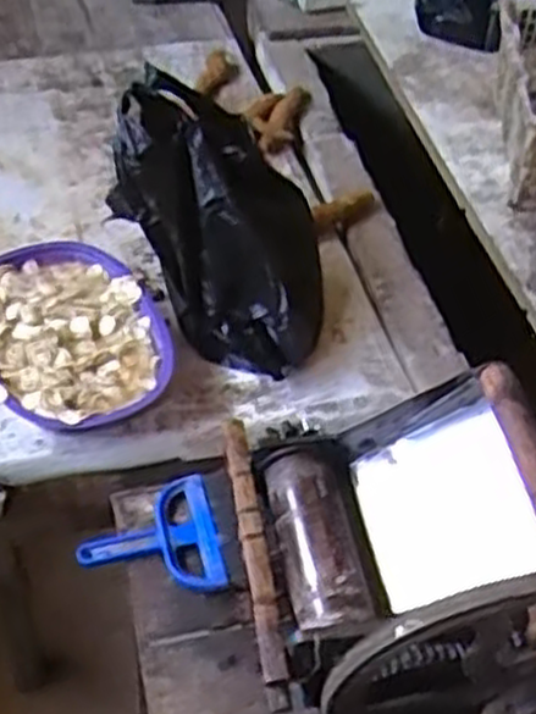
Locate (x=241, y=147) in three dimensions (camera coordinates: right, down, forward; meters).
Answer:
(-0.031, -0.243, 1.094)

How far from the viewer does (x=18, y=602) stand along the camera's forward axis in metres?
1.49

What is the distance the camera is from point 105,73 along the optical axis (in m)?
1.69

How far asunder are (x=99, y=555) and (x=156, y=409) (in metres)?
0.23

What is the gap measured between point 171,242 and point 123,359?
0.483 feet

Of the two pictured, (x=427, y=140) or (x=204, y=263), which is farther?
(x=427, y=140)

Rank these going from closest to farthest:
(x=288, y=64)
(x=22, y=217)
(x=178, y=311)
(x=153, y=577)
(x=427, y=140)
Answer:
(x=153, y=577)
(x=178, y=311)
(x=22, y=217)
(x=427, y=140)
(x=288, y=64)

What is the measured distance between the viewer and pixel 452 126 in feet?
4.97

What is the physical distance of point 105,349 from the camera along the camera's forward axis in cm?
109.8

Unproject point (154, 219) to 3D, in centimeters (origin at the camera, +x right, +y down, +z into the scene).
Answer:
(-13.1, -15.9, 108.7)

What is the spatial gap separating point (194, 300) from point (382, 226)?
375 millimetres

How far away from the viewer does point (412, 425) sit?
30.04 inches

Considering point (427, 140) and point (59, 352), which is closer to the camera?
point (59, 352)

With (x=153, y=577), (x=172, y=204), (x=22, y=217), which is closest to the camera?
(x=153, y=577)

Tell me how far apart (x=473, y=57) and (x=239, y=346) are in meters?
0.81

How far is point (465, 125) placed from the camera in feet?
4.97

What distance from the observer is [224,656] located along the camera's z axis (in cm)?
89.6

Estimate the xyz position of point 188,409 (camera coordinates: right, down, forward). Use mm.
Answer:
(-95, 62, 1126)

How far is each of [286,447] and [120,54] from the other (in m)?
1.16

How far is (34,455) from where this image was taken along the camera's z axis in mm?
1059

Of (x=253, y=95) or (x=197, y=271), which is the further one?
(x=253, y=95)

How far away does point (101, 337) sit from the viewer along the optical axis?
1112mm

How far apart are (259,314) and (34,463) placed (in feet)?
1.03
